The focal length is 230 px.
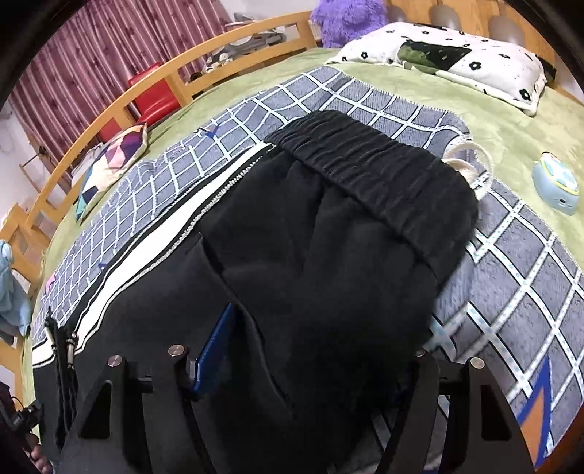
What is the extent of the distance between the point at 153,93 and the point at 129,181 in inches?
67.07

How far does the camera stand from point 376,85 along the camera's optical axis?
1.069ft

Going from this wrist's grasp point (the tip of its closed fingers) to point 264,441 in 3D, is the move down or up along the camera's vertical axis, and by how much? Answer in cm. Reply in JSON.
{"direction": "down", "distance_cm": 5.7}

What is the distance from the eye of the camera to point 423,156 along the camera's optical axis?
0.301 feet

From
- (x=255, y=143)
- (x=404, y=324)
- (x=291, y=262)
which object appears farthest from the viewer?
(x=255, y=143)

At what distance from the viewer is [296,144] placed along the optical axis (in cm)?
11.6

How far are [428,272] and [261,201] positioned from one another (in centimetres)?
8.8

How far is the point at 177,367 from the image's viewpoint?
0.217 feet

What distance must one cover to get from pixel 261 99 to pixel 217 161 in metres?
0.114

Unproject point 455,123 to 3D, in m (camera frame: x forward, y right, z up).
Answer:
(0.132, 0.134, 0.106)

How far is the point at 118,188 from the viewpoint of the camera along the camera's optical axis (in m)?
0.395

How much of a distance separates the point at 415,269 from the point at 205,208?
0.428ft

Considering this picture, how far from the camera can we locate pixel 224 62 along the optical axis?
44.62 inches

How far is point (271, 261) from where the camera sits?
0.358 feet

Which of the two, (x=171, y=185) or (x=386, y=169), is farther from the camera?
(x=171, y=185)

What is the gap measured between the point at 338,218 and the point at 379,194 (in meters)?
0.020

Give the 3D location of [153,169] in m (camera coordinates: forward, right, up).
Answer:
(0.362, -0.284, 0.158)

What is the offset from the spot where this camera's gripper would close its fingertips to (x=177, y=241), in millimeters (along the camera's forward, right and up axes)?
(19, -87, 42)

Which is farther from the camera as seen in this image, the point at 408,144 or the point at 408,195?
the point at 408,144

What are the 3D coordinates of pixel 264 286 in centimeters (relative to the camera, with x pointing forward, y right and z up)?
(10.9, -1.5, -1.9)

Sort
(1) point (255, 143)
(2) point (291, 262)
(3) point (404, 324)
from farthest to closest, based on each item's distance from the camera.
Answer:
(1) point (255, 143)
(2) point (291, 262)
(3) point (404, 324)

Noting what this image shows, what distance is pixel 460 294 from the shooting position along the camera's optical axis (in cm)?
9.1

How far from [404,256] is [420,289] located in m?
0.014

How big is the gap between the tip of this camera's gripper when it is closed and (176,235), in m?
0.105

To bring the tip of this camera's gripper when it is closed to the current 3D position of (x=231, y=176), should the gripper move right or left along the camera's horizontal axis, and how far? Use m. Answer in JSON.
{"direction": "left", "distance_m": 0.043}

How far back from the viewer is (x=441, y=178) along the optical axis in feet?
0.277

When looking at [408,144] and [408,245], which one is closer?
[408,245]
